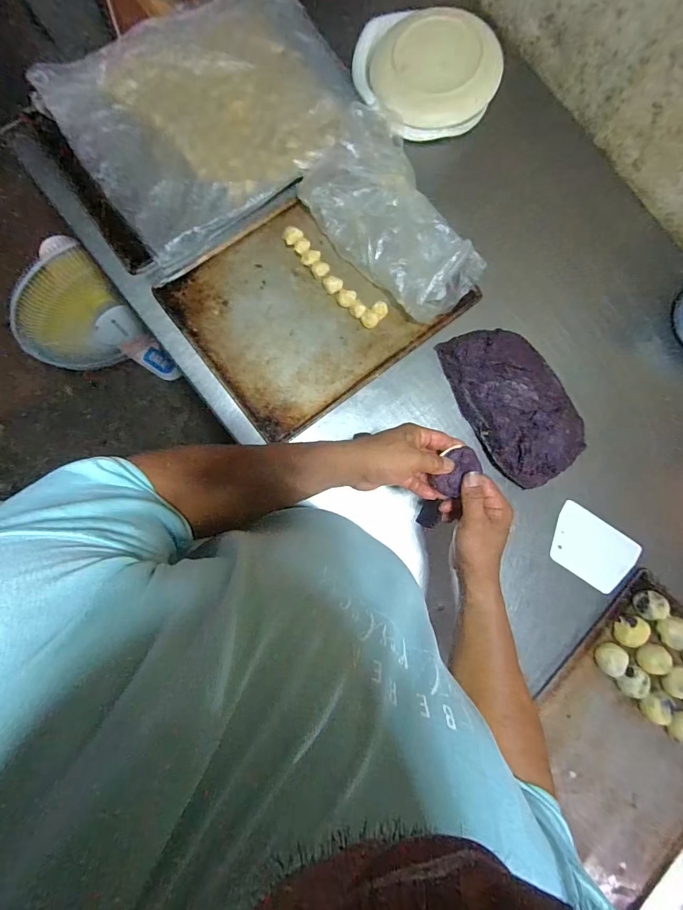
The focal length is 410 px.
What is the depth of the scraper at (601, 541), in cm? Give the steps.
Edge pixels: (558, 517), (634, 567)
Physical size ≈ 15.5 cm
Apparent size = √((634 - 558)² + (567 - 517)²) = 91 px
Depth = focal length · physical size / apparent size = 410 · 15.5 / 91 = 69.8 cm
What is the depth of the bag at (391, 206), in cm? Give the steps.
Edge pixels: (348, 109), (475, 288)
Physical size ≈ 35.7 cm
Apparent size = √((475 - 348)² + (288 - 109)²) = 219 px
Depth = focal length · physical size / apparent size = 410 · 35.7 / 219 = 66.8 cm
